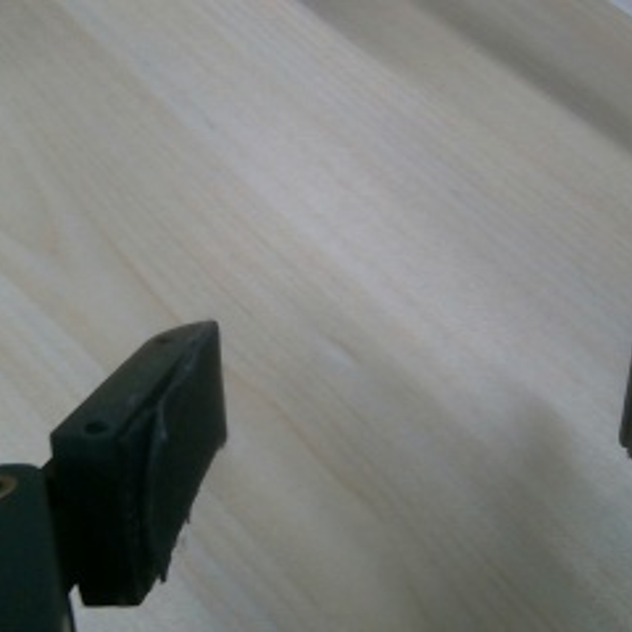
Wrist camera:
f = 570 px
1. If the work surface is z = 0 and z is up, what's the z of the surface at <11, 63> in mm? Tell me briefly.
The surface at <11, 63> is 0 mm above the work surface.
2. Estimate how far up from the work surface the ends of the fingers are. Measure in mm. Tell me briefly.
The tool tip's height over the work surface is 21 mm.
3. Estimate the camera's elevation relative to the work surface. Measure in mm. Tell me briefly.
The lens's height over the work surface is 131 mm.
